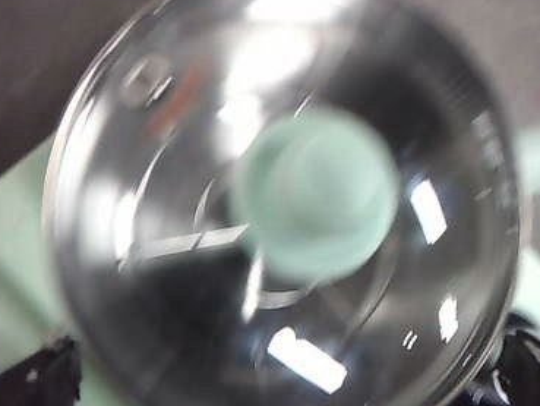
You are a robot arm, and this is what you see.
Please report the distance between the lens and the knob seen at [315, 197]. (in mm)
The camera is 174mm from the knob seen at [315, 197].
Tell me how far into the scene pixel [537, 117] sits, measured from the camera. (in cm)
It's about 39.8cm away.
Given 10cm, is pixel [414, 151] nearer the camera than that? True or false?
False.
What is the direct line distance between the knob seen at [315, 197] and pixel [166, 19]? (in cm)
I'd say 8.1cm.
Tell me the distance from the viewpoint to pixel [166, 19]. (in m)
0.212m.
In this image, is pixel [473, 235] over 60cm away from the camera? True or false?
False.
